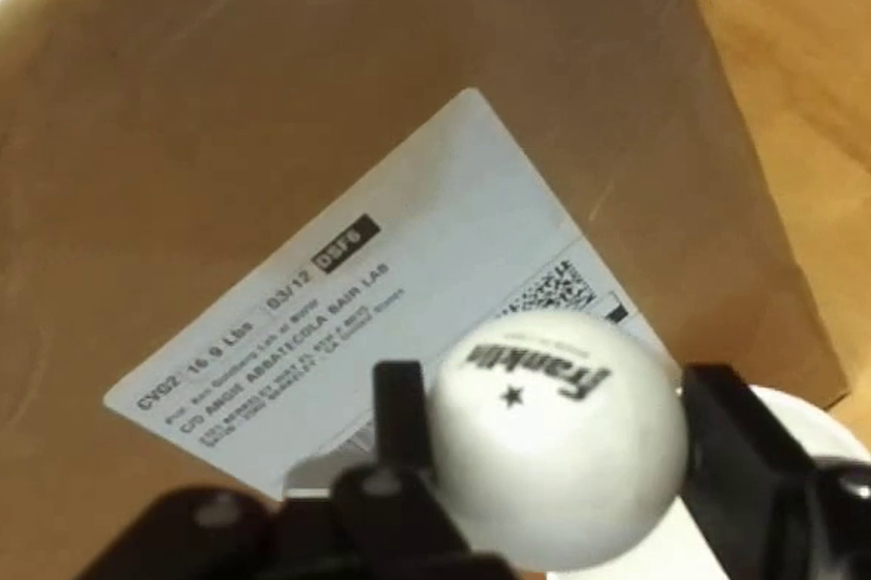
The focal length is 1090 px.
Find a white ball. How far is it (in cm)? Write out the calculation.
Position in the image: (562, 437)
Edges: (547, 310), (571, 568)
Size in the image = √((571 − 547)² + (568 − 310)²) = 259 px
True size ≈ 3.8 cm
Distance = focal length × true size / size in the image = 1090 × 3.8 / 259 = 16.0 cm
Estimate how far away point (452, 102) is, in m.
0.212
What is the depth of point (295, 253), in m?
0.221
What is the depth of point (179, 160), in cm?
19.5
